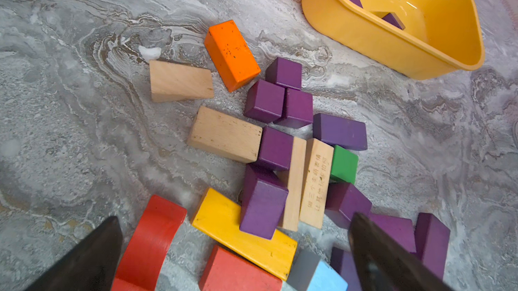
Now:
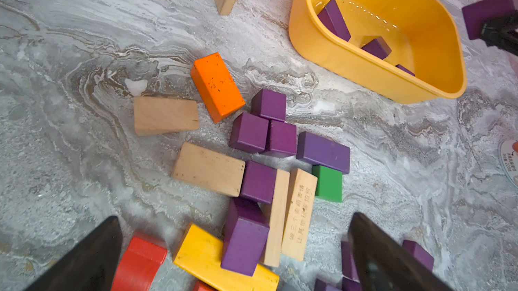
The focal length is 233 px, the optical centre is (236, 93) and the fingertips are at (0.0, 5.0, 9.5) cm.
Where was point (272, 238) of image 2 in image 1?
[290, 204]
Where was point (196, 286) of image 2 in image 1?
[214, 249]
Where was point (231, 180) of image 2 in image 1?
[249, 145]
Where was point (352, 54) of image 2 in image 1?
[369, 23]
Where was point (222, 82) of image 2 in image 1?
[237, 49]
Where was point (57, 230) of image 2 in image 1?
[74, 191]
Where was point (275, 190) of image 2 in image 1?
[293, 156]
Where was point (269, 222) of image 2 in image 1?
[287, 187]
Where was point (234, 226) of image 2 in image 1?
[253, 190]
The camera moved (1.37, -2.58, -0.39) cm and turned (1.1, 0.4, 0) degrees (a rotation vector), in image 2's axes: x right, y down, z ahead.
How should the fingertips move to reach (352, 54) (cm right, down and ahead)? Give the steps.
In image 1: (369, 23)
Lens distortion: small, but non-square pixels can throw off triangulation
Estimated depth ≈ 26.6 cm
Right of the camera ≈ 13.3 cm
Down from the camera ≈ -4.2 cm
Offset = (right, down, depth) − fingertips = (13.3, -4.2, 26.6) − (0.0, 5.0, 9.5) = (13.3, -9.2, 17.1) cm
If I closed now, would that point be between the fingertips? no
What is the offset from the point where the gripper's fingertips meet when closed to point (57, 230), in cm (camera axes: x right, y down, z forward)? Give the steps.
In image 1: (74, 191)
Lens distortion: small
With the camera's turn undone = (74, 191) rotated by (-1.1, -0.4, 0) degrees = (70, 197)
Shift in y = 197 − 230 = -33 px
Pixels from centre = 197 − 93 = 104 px
Depth = (focal length × move down − pixels from centre × move ahead) / shift = (233 × (-2.58) − 104 × (-0.39)) / (-33) = (-601.14 − (-40.56)) / (-33) = -560.58 / (-33) = 17.0 cm
Right of the camera ≈ -13.1 cm
Down from the camera ≈ 9.5 cm
Offset = (right, down, depth) − fingertips = (-13.1, 9.5, 17.0) − (0.0, 5.0, 9.5) = (-13.1, 4.5, 7.5) cm
If I closed now, would that point be between the fingertips? no
